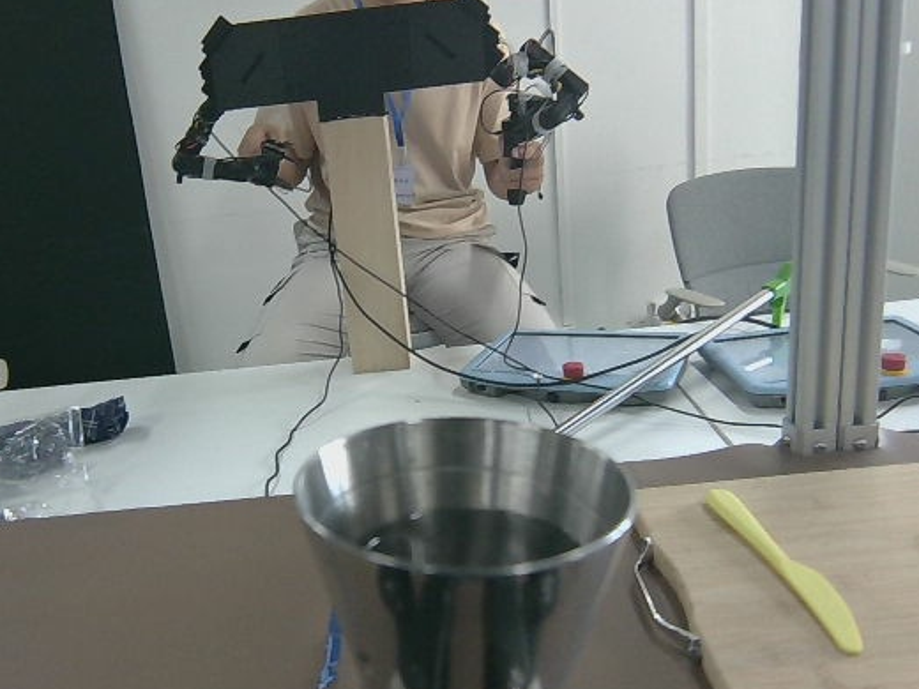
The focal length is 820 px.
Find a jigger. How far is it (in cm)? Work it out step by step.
Pixel: (435, 601)
Edge pixels: (326, 581), (605, 581)
Size in pixels = 605 - 326 = 279 px
Actual size: about 7.2 cm
Distance = focal length * actual size / size in pixels = 820 * 7.2 / 279 = 21.2 cm
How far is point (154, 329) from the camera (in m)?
2.526
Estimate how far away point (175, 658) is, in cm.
51.4
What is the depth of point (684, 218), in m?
2.103
